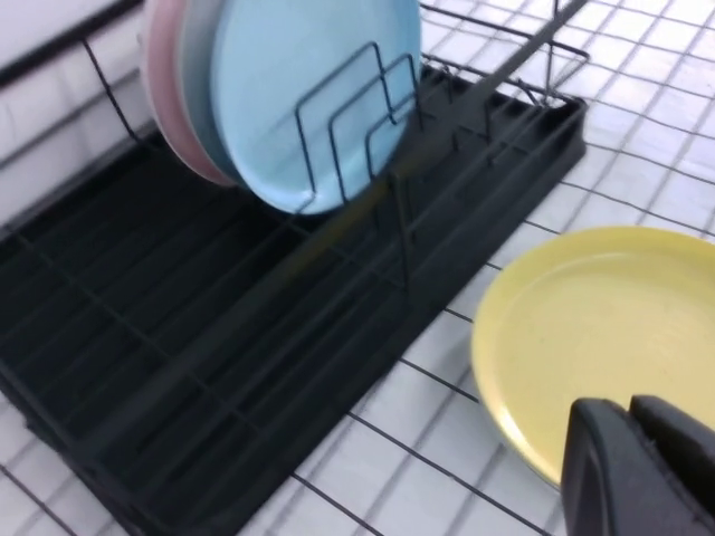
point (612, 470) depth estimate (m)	0.088
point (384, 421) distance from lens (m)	0.383
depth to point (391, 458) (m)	0.370
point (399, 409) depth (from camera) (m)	0.389
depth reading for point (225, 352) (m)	0.408
